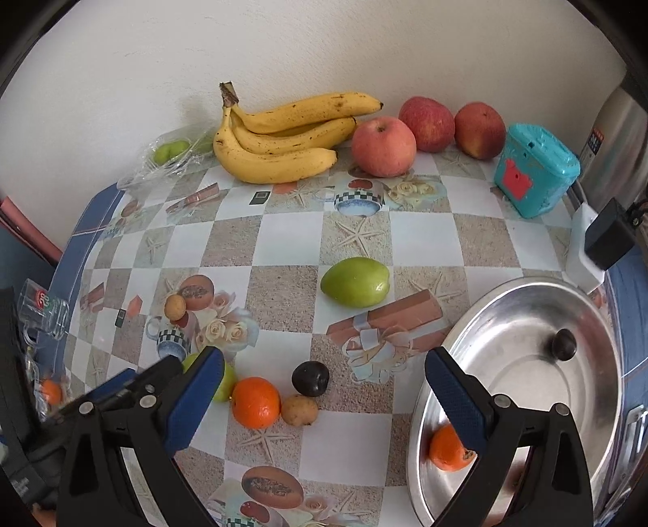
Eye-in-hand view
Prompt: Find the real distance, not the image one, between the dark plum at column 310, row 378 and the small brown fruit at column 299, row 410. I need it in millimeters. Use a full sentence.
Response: The dark plum at column 310, row 378 and the small brown fruit at column 299, row 410 are 24 millimeters apart.

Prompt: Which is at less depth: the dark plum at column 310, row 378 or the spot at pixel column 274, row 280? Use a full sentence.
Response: Of the spot at pixel column 274, row 280 and the dark plum at column 310, row 378, the one nearer the lens is the dark plum at column 310, row 378.

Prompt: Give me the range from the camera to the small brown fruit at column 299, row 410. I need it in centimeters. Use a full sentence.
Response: The estimated depth of the small brown fruit at column 299, row 410 from the camera is 15.1 centimeters.

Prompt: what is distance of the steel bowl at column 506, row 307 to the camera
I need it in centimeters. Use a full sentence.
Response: Relative to the camera, the steel bowl at column 506, row 307 sits at a depth of 15.7 centimeters.

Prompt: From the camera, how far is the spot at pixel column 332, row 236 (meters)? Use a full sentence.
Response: Along the camera's viewing axis, the spot at pixel column 332, row 236 is 0.231 meters out.

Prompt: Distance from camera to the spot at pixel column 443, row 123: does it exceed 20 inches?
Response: nope

